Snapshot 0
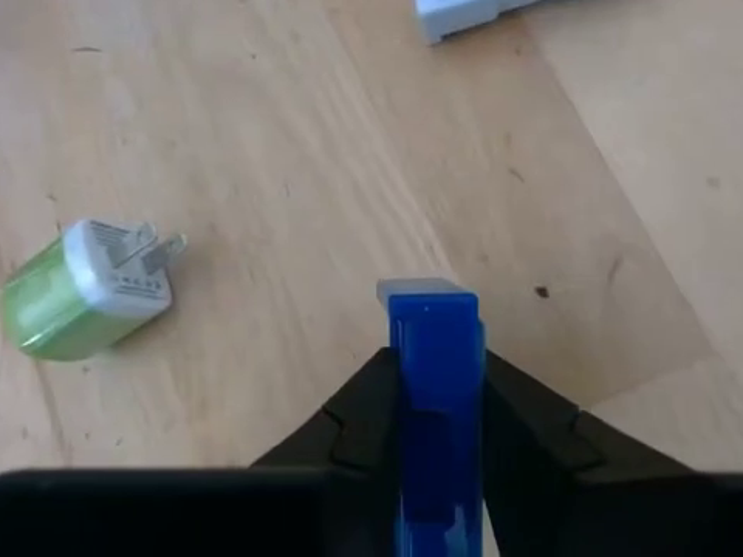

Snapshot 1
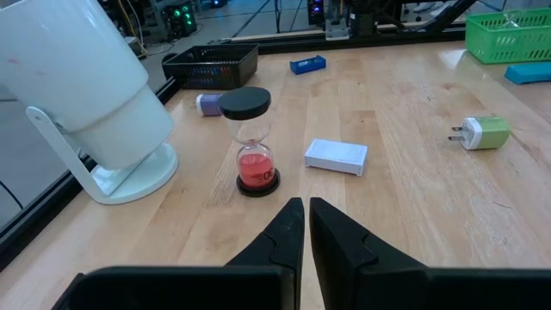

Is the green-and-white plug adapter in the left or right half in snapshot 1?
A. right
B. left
A

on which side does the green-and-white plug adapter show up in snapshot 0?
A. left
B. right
A

